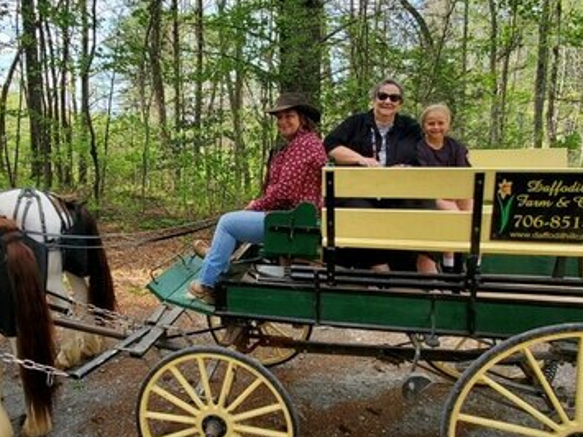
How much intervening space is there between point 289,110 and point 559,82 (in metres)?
23.3

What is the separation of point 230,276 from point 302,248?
45cm

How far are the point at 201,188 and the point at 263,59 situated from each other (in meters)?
2.64

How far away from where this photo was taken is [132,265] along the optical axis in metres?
6.87

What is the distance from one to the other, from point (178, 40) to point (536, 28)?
676cm

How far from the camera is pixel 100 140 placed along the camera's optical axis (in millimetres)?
9405

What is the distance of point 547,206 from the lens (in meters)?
2.30

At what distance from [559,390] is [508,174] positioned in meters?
2.27

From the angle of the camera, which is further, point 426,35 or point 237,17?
point 426,35

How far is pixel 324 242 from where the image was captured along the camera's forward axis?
8.23 ft

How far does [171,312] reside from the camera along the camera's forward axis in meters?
3.43

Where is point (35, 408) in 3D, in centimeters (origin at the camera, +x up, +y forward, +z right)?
(-117, 292, -159)

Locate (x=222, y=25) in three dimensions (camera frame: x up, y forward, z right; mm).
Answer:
(2750, 6882, -1015)

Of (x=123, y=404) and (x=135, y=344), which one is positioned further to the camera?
(x=123, y=404)

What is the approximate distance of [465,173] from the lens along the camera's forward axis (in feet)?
7.48

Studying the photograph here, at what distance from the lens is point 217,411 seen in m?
2.59

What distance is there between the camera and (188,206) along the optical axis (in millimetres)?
9265

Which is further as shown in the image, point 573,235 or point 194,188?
point 194,188

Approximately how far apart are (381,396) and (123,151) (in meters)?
8.83

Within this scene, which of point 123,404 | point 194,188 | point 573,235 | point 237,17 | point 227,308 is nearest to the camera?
point 573,235

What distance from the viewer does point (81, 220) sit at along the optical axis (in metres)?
3.94

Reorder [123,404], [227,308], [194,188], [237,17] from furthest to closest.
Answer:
[194,188], [237,17], [123,404], [227,308]

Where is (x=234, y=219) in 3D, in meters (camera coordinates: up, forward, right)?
(0.00, 2.91, -0.36)
